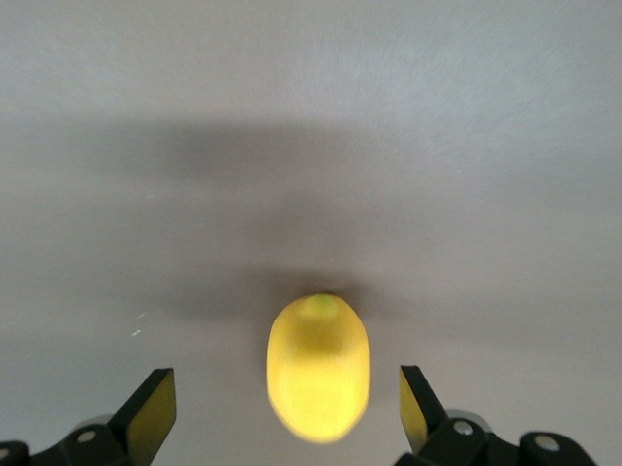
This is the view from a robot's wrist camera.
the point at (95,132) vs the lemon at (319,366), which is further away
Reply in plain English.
The point at (95,132) is deeper.

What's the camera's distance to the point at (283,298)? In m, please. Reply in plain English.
The camera is 0.239 metres from the point at (283,298).

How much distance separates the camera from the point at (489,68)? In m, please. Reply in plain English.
Somewhere near 0.193 metres.

